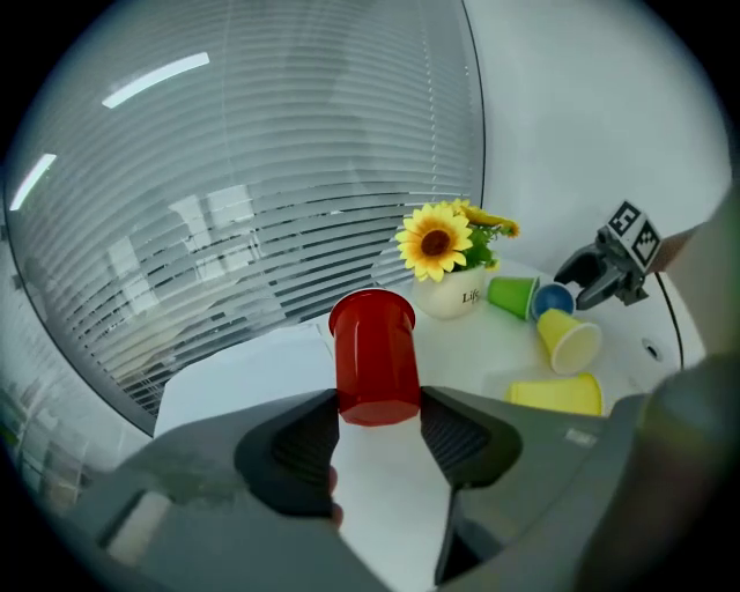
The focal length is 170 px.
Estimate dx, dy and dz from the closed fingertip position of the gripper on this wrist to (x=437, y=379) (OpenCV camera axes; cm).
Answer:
(6.5, 3.7, 6.8)

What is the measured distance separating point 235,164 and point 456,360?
1.269 ft

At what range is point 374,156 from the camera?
0.823 feet

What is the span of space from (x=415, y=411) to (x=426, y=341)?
0.147m

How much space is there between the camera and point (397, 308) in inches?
4.43

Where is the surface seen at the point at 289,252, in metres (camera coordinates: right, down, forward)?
(-0.133, -0.074, 0.259)

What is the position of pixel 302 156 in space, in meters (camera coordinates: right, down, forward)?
(-0.102, -0.208, 0.203)

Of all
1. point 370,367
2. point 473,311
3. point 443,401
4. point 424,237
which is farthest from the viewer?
point 473,311

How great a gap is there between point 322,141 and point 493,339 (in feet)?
1.250

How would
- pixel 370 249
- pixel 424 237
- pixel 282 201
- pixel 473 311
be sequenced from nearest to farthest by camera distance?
pixel 424 237 → pixel 282 201 → pixel 473 311 → pixel 370 249

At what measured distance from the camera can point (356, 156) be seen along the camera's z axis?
0.239m

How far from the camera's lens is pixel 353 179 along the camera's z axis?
0.255 metres

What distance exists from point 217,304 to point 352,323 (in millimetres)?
268

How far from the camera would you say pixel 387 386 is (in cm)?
8.3

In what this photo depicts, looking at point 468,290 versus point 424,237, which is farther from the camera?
point 468,290

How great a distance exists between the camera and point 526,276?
1.100ft

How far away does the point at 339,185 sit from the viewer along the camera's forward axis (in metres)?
0.249

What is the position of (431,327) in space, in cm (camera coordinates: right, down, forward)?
(8.7, 4.3, 24.7)

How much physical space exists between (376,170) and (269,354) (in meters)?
0.347

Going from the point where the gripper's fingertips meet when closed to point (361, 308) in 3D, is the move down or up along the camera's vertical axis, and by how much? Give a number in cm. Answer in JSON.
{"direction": "up", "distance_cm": 4.7}

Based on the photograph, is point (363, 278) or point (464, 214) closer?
point (464, 214)

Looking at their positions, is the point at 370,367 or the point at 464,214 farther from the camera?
the point at 464,214

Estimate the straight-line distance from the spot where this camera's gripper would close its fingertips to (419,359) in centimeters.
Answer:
11.0

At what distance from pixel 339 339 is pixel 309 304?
224 mm

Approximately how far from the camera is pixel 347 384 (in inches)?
3.52

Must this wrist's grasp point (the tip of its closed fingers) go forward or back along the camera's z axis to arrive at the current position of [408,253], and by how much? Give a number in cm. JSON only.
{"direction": "forward", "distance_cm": 8.7}

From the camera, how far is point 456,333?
9.09 inches
